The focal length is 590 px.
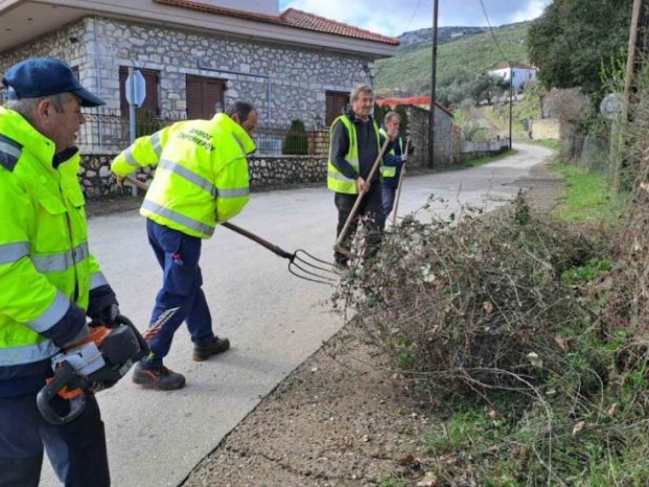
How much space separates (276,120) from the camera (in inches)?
817

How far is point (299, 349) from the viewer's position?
4517 mm

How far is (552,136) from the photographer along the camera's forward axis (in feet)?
206

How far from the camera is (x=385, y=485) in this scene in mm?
2656

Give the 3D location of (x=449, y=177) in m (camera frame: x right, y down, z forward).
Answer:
(4.70, -2.49, 22.19)

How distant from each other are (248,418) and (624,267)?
249cm

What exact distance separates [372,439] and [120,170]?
2.54 meters

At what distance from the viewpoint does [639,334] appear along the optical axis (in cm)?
309

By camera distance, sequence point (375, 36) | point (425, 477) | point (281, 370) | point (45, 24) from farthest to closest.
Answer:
point (375, 36)
point (45, 24)
point (281, 370)
point (425, 477)

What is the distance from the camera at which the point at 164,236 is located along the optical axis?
3.76 m

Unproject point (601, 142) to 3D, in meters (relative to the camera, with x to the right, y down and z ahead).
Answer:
(7.51, -2.74, 16.12)

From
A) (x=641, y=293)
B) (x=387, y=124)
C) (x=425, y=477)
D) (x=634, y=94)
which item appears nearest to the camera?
(x=425, y=477)

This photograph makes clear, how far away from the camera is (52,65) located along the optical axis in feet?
6.83

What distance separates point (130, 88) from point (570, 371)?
1158 centimetres

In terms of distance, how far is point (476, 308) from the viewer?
3.26 metres

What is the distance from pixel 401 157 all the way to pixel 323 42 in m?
14.1

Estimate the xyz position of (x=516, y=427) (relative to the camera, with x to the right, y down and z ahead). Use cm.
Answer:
(95, 91, 292)

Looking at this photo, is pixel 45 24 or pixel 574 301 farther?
pixel 45 24

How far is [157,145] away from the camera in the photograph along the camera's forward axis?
409cm

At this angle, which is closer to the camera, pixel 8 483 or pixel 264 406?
pixel 8 483

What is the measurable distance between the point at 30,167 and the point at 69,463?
3.59 feet

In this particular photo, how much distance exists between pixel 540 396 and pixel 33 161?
2.46 metres

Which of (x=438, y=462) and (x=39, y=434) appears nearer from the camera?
(x=39, y=434)
